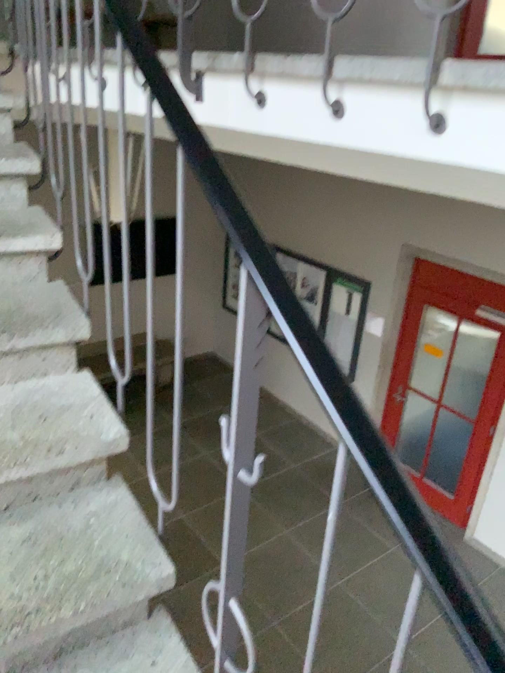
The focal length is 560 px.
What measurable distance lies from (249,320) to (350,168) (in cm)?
93

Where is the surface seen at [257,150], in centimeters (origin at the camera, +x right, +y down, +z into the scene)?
(2, -57, 177)

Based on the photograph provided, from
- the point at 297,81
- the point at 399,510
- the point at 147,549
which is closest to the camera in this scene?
the point at 399,510

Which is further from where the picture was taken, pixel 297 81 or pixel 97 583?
pixel 297 81

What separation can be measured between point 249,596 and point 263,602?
12 cm

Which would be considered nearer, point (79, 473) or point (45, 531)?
point (45, 531)

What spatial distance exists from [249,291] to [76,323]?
906mm

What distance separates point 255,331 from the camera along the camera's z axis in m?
0.82

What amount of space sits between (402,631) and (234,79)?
1.49 m

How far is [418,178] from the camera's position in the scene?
145cm

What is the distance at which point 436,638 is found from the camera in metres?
3.86

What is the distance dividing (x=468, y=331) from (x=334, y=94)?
152 inches

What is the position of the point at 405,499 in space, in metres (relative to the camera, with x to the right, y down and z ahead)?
(0.17, 0.19, 0.62)

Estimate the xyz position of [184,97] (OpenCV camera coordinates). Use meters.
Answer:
(-0.22, -0.75, 1.80)

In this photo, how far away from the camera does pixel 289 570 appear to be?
4.63 metres

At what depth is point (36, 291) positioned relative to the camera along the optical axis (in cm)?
163

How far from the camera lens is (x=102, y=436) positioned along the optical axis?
136cm

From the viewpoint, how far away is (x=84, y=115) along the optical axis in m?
1.62

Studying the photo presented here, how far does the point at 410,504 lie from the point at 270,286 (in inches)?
12.3

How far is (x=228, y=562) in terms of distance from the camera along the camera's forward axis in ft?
3.44

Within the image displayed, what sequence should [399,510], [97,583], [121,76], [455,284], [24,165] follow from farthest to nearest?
[455,284]
[121,76]
[24,165]
[97,583]
[399,510]

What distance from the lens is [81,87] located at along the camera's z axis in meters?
1.66

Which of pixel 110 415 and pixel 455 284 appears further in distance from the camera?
pixel 455 284
